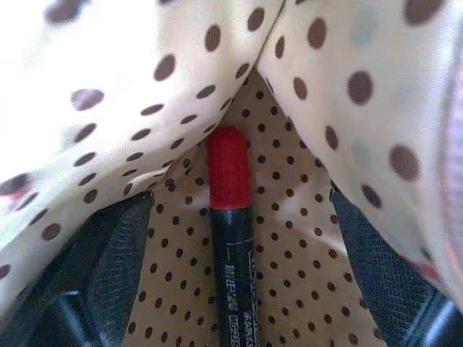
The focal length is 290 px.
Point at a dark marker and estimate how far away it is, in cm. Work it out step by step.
Position in the image: (231, 238)
Edge pixels: (212, 238), (253, 236)
Size in the image = √((253 − 212)² + (238 − 236)²) = 41 px
Physical size ≈ 1.7 cm
Depth = focal length × physical size ÷ size in the image = 290 × 1.7 ÷ 41 = 12.0 cm
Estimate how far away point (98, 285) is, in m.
0.061
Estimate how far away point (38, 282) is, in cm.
6.1
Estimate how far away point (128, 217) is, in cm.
7.6
